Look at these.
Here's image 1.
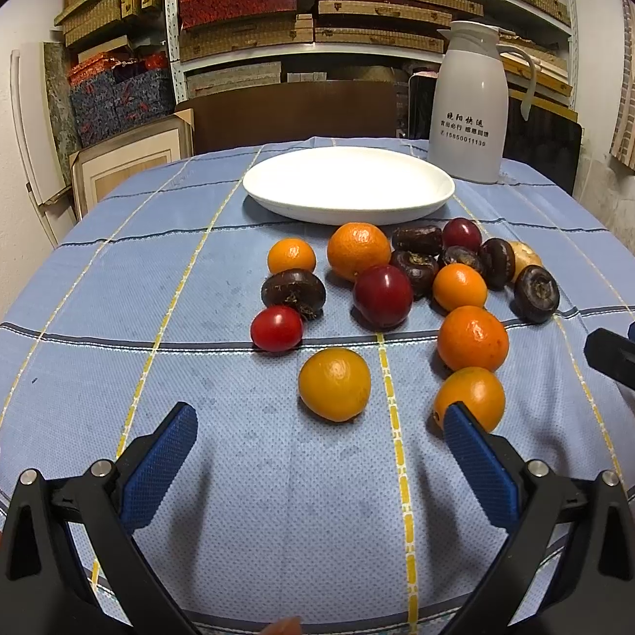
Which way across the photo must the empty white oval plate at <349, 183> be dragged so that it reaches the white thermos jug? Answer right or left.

right

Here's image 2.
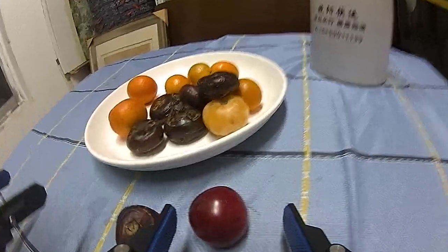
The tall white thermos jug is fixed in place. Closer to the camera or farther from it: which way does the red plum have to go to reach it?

farther

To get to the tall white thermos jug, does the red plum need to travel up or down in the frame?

up

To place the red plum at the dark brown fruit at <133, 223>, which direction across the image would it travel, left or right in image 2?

left

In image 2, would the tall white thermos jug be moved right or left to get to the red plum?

left

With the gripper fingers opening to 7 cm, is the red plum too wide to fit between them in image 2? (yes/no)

no

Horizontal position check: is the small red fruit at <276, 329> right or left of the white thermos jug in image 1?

left

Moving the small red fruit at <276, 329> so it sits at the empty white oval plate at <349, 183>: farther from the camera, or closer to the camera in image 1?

farther

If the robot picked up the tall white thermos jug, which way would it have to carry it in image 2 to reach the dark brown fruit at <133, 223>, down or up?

down

